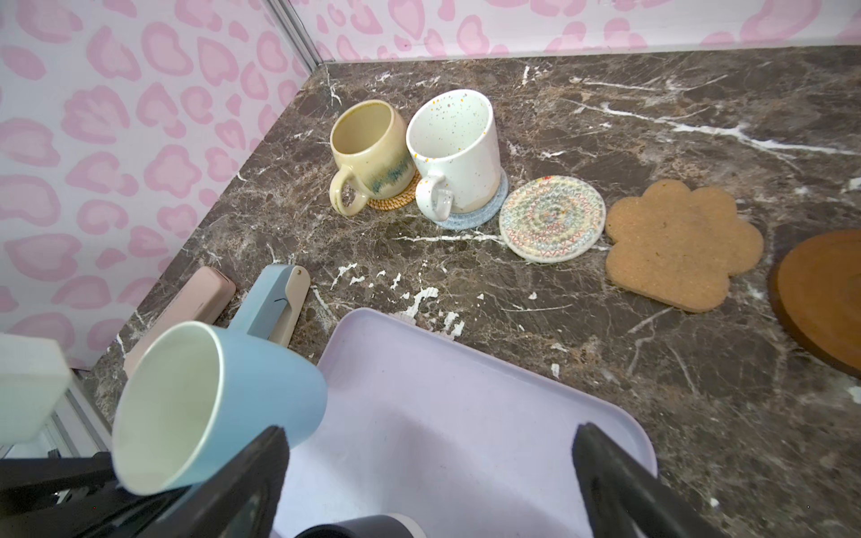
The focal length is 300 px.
> Should the TCP slide left or right to align with the grey-blue coaster at (481,216)?
right
> What is the projected distance from the fingertips to the woven orange-tan coaster at (395,201) along the approach direction?
34.7 centimetres
> Estimate the distance between the fingertips and the light blue mug at (219,405).
12.3 centimetres
> Along the direction of approach, how far does the grey-blue coaster at (481,216) lie ahead of the tips?
28.3 centimetres
> Determine whether the woven orange-tan coaster at (395,201) is positioned to the right of the gripper in the frame. (Y/N)
N
